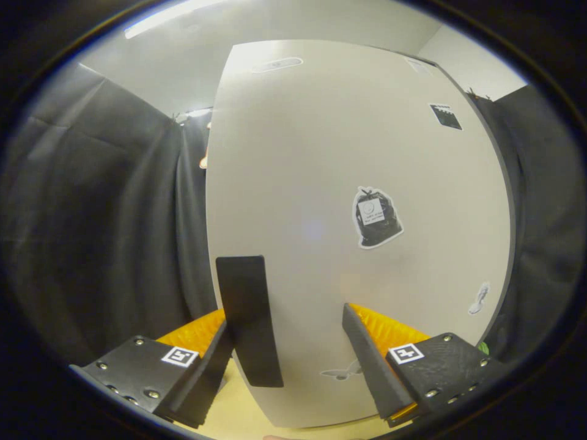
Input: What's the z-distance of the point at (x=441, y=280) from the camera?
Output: 13.7 centimetres.
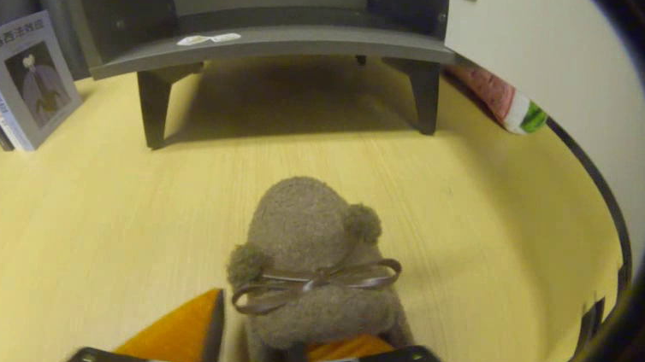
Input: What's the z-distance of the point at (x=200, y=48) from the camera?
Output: 19.2 centimetres.
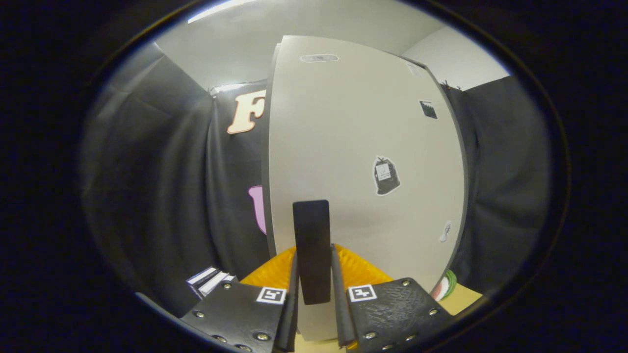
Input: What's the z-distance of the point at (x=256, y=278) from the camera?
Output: 8.1 centimetres.
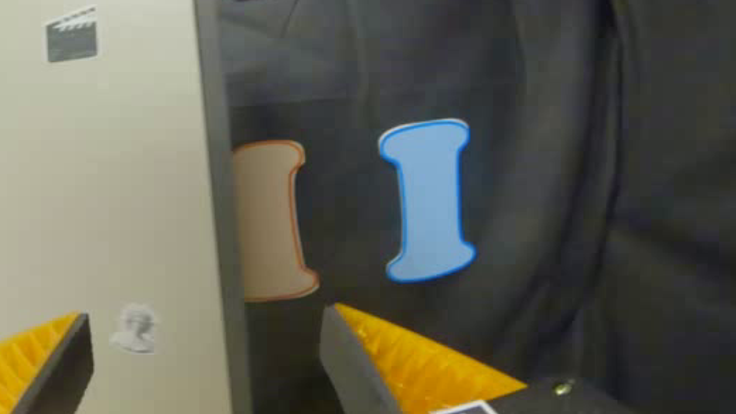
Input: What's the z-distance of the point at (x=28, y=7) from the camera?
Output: 23.4 centimetres.
